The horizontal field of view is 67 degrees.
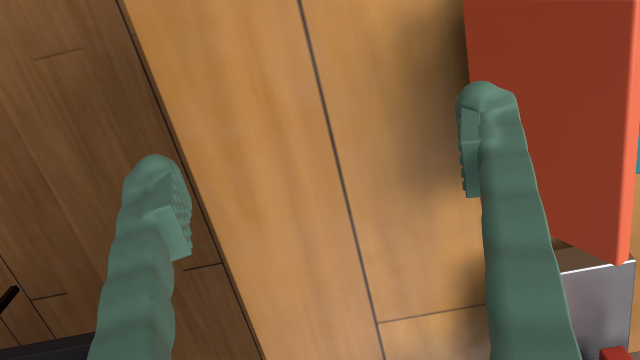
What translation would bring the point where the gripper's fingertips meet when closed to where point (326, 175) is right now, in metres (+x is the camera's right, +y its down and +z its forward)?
(0.006, 0.007, 0.196)

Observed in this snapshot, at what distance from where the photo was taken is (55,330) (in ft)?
5.746

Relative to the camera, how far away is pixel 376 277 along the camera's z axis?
41.6 centimetres

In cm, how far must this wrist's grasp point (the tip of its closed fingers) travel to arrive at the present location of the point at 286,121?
18.0

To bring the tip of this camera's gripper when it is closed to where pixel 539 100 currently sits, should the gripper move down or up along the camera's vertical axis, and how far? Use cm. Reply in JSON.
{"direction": "up", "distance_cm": 3.2}

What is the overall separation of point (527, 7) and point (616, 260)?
0.140 m

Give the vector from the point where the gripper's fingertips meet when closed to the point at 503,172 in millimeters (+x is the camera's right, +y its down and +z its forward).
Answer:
(44, 9, -59)

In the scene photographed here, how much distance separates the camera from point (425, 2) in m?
0.312

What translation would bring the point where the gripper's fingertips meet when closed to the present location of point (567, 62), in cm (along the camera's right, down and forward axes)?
(12.0, -4.6, 6.1)

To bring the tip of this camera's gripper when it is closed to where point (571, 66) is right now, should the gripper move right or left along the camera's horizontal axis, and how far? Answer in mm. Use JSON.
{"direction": "right", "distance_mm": 122}

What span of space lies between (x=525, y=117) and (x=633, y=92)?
0.204 feet

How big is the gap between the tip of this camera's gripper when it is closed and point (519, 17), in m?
0.146

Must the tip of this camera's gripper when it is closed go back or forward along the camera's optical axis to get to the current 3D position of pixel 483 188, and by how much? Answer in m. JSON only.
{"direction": "back", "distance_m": 0.060}

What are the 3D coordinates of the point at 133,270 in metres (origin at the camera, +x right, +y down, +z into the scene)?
(-0.044, 0.021, 0.115)

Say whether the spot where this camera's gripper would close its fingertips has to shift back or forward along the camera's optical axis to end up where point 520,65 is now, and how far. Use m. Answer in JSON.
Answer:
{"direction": "forward", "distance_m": 0.087}

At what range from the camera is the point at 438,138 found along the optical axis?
356mm

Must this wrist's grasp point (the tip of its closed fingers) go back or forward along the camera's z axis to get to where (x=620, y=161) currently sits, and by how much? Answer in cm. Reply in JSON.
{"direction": "forward", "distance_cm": 5.8}

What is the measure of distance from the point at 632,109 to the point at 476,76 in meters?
0.093

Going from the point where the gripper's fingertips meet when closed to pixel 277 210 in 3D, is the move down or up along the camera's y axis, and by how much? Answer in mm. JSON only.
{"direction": "down", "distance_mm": 35}

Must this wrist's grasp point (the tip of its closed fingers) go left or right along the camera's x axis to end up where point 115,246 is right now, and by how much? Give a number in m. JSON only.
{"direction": "left", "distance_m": 0.052}
